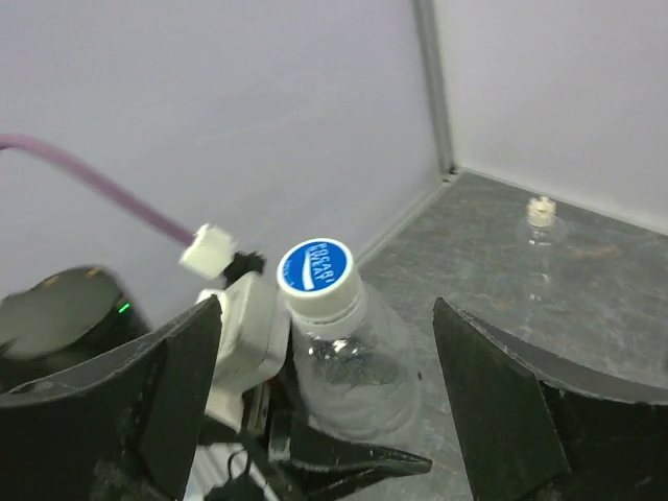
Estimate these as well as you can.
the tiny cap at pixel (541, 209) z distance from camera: 21.4 in
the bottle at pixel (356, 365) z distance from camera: 6.8 in
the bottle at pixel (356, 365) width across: 2.1 in
